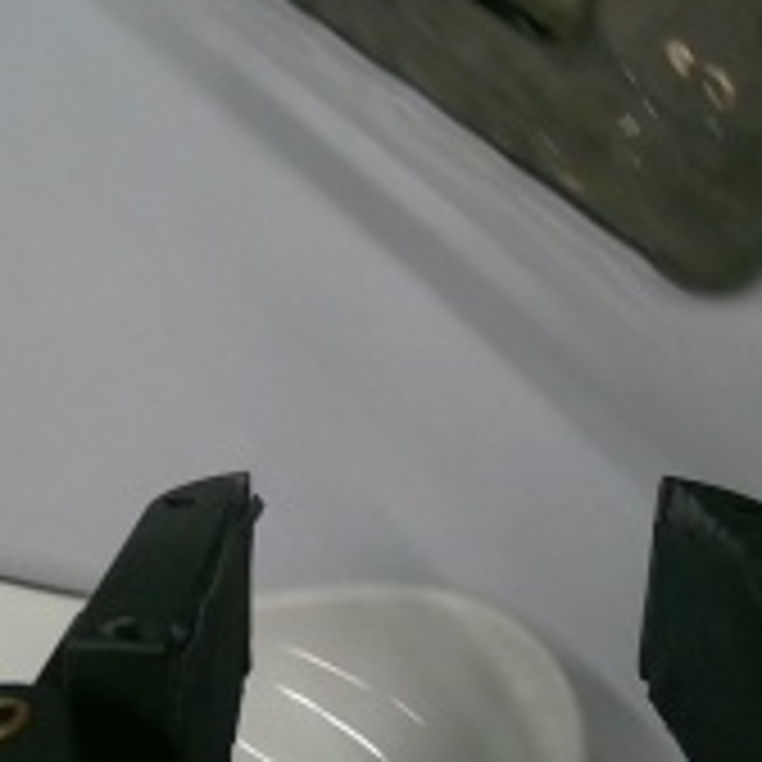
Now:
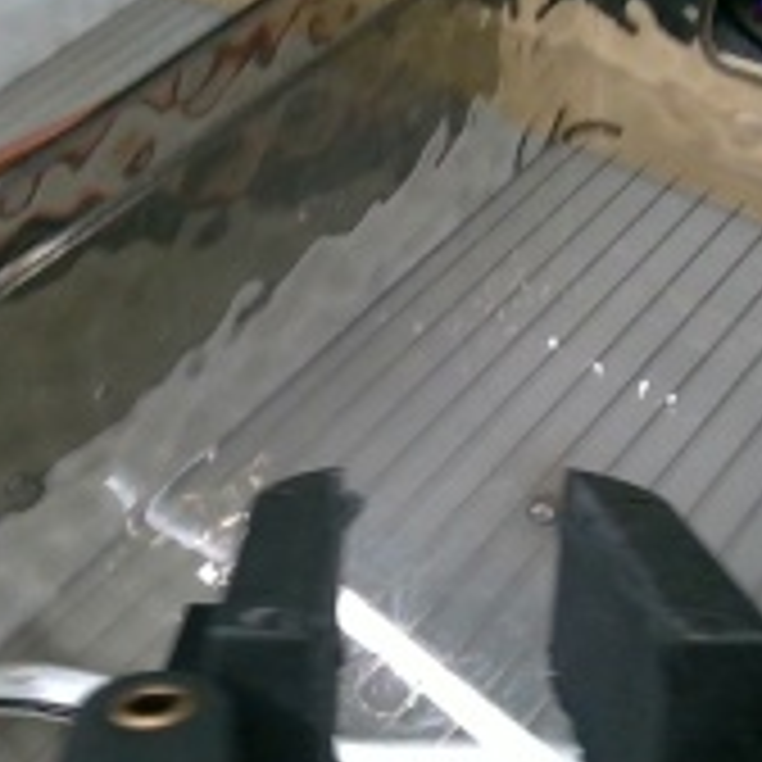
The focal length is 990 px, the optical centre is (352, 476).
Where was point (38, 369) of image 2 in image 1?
out of view
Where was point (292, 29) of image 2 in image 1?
out of view
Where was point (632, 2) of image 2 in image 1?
out of view
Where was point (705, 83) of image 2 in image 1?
out of view
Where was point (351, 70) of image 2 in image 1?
out of view
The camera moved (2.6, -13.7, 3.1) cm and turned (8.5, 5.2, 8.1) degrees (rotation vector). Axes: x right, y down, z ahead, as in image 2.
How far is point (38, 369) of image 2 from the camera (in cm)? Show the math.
Same point in image 1: out of view, so can't triangulate
Depth by eye ≈ 18.9 cm
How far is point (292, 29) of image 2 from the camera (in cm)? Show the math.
Same point in image 1: out of view, so can't triangulate
Depth by eye ≈ 22.4 cm
